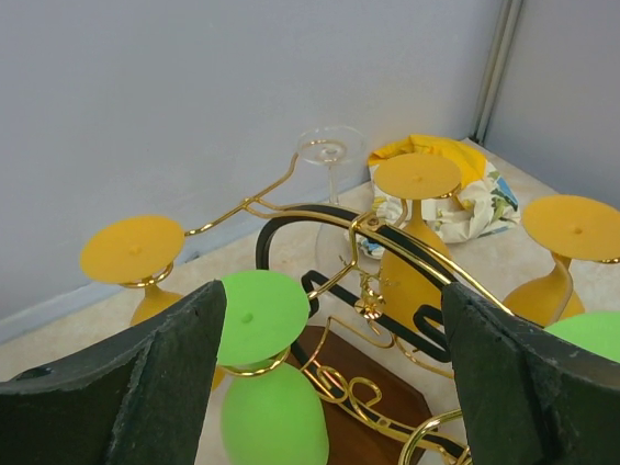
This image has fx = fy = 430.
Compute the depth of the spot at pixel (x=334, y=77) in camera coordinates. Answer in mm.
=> 655 mm
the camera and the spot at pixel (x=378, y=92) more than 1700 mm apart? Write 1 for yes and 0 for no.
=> 0
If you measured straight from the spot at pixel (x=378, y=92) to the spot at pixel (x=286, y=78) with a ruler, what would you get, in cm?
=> 18.4 cm
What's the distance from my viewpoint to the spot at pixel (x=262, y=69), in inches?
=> 23.1 in
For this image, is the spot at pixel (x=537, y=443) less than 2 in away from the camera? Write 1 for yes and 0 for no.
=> 0
